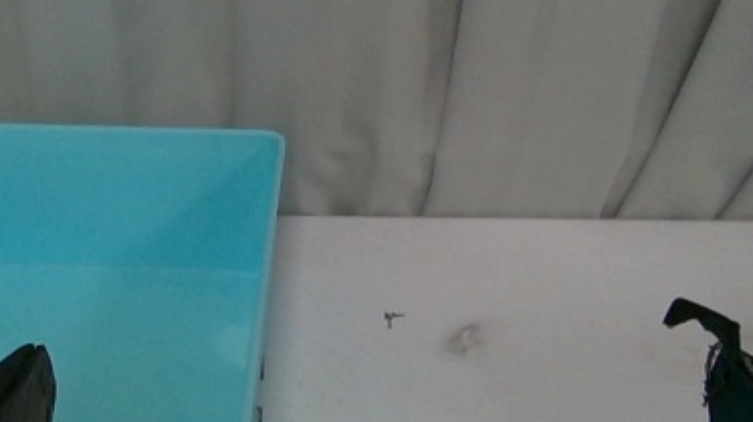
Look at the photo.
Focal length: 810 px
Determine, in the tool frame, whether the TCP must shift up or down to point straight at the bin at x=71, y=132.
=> You'd move down.
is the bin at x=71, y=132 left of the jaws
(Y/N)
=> Y.
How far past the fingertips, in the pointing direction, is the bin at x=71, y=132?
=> Around 35.3 centimetres to go.
